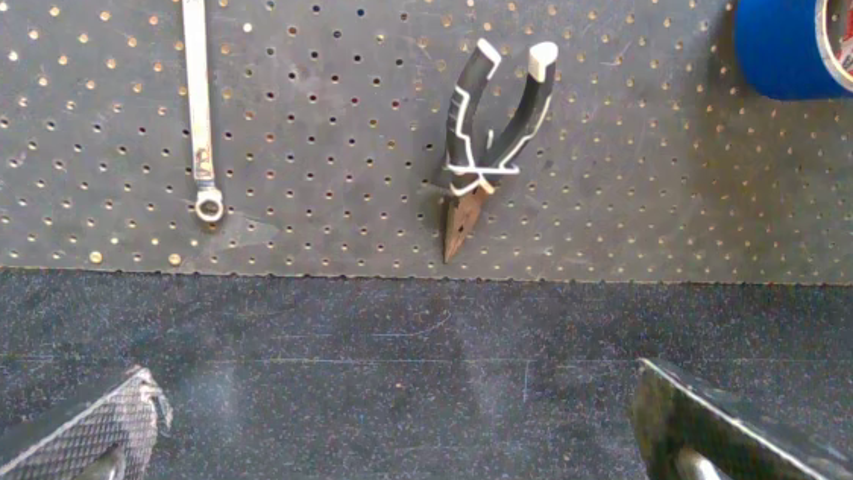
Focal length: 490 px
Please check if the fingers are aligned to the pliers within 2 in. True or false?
False.
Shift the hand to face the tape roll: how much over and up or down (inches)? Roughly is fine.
right: 9; up: 2
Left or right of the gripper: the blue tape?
right
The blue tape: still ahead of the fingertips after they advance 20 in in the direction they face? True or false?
False.
